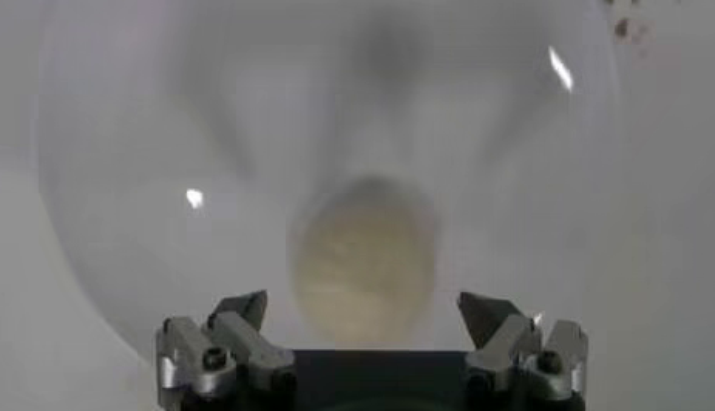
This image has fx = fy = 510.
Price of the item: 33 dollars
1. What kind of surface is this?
It is a plain, pale grey or white surface, like a tabletop.
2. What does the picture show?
A two-jawed gripper is over a pale, round, blurry object that seems to be in or on a large, shiny, whitish dish.
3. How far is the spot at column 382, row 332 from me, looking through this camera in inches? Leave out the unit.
12.5
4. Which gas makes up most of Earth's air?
Nitrogen
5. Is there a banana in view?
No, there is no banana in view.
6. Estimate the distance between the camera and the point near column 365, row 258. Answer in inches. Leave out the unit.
12.1
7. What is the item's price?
33 dollars
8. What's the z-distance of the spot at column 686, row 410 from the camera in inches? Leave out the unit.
14.8
